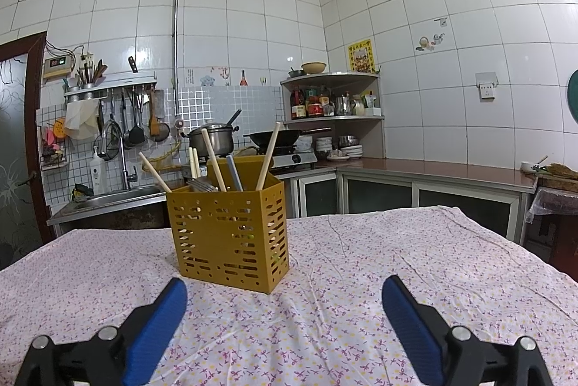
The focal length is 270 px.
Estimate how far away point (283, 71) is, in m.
1.96
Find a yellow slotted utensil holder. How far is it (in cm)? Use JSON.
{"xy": [230, 232], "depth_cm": 32.7}
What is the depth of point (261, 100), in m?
1.90
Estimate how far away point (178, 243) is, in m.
0.37
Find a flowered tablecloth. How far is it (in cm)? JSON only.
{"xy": [348, 265], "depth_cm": 37.5}
